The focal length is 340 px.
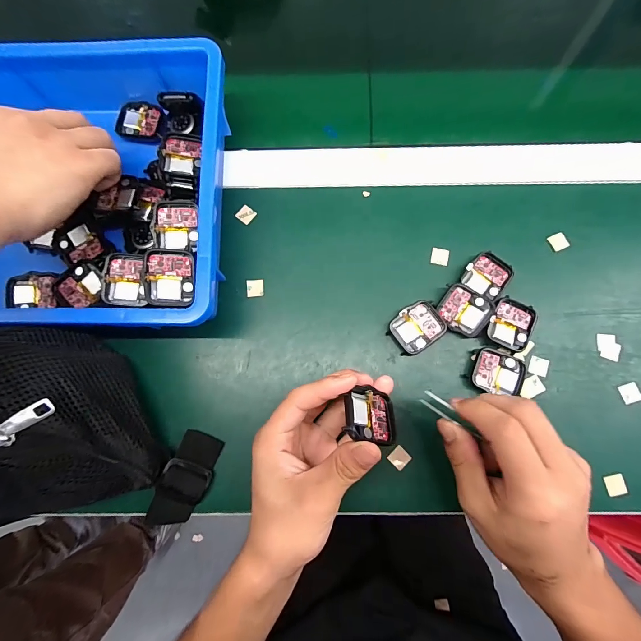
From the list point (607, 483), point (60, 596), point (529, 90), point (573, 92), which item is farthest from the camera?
point (529, 90)

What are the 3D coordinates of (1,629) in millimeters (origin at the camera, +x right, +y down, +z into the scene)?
(-417, 406, 441)

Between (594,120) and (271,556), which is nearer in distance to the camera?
(271,556)

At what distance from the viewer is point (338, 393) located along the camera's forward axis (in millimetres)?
221

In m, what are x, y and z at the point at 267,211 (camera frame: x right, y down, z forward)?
(-0.053, -0.107, 0.336)

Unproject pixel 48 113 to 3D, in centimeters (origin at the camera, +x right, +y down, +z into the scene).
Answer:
(-20.8, -15.8, 26.5)

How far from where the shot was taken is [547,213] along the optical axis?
0.316 m

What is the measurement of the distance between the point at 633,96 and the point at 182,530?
4.826ft

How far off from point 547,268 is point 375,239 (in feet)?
0.535

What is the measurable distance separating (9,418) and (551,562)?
351mm

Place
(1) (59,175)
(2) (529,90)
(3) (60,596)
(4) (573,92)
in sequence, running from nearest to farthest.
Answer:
(1) (59,175), (3) (60,596), (4) (573,92), (2) (529,90)

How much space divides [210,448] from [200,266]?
153mm

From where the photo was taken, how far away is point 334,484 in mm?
211

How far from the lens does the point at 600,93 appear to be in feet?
2.344

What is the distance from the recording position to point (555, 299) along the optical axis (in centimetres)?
31.0

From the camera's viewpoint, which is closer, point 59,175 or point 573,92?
point 59,175

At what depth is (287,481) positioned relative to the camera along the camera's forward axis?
8.68 inches

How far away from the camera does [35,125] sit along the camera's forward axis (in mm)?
245

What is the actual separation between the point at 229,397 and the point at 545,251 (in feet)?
1.058

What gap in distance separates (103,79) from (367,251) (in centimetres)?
30.7

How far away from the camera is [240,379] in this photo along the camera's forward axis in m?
0.302

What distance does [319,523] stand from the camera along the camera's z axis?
211 millimetres

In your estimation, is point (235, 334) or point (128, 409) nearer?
point (128, 409)
